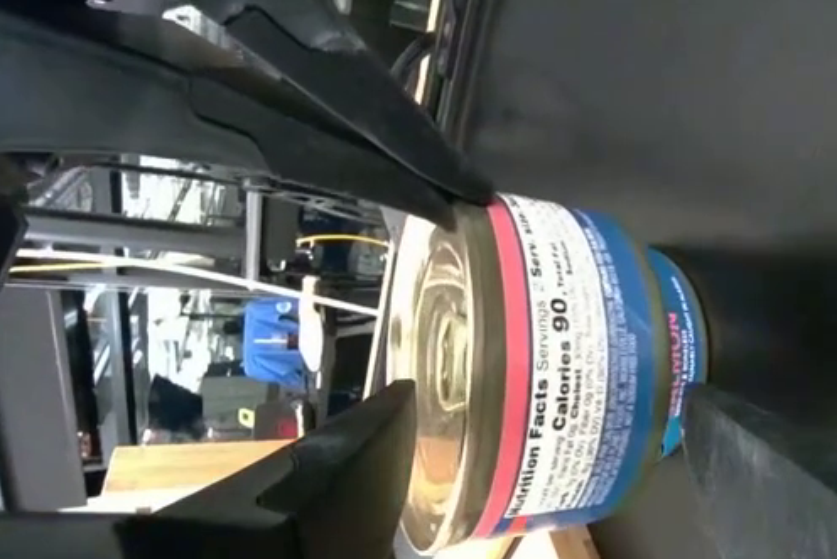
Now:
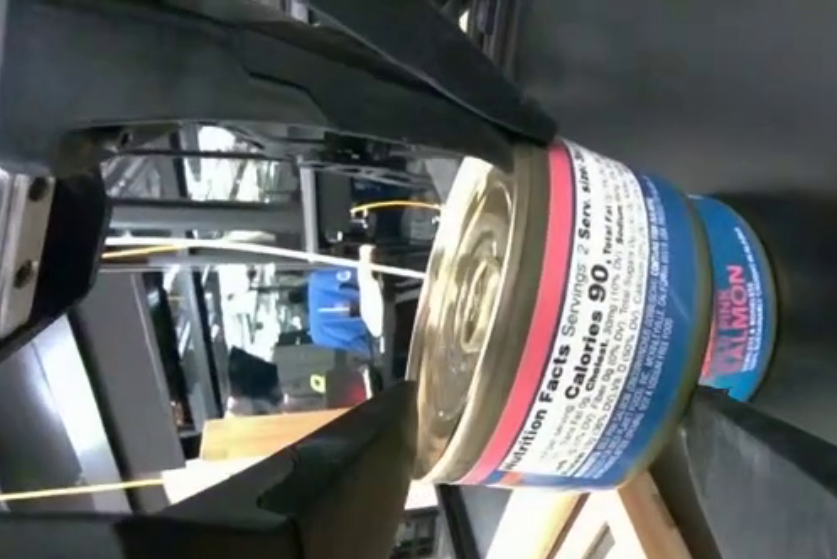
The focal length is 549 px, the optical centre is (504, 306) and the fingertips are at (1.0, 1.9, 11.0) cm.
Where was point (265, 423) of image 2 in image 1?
[186, 452]
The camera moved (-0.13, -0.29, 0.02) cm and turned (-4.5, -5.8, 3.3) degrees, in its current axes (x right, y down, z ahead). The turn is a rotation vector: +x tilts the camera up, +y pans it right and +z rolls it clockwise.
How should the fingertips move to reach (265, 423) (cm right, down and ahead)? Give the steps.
In image 1: (186, 452)
Lens distortion: small
Without the rotation = (186, 452) rotated by (4.5, 5.8, -3.3) degrees = (268, 416)
Shift in y = 416 − 423 = -7 px, too small to triangulate
Depth ≈ 20.8 cm
Right of the camera = (x − centre x) × depth / focal length = (265 − 504) × 20.8 / 549 = -9.1 cm
Down from the camera = (y − centre y) × depth / focal length = (423 − 306) × 20.8 / 549 = 4.4 cm
From the fingertips = (right, down, depth) − fingertips = (-9.1, 4.4, 20.8) − (1.0, 1.9, 11.0) = (-10.1, 2.5, 9.8) cm
Would the fingertips close on that exact spot? no
